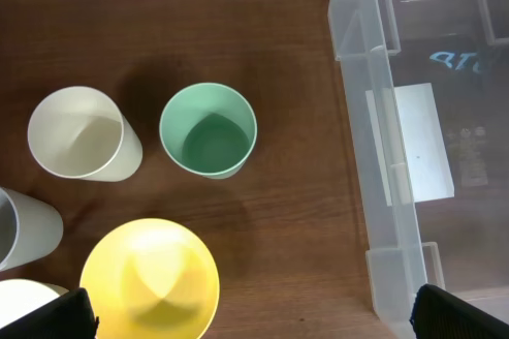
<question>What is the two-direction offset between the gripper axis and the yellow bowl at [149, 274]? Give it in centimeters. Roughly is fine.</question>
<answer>left 11 centimeters, down 15 centimeters</answer>
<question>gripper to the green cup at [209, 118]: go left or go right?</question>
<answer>left</answer>
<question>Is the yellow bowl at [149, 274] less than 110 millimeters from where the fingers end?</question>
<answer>nope</answer>
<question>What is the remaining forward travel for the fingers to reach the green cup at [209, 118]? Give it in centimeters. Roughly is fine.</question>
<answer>26 centimeters</answer>
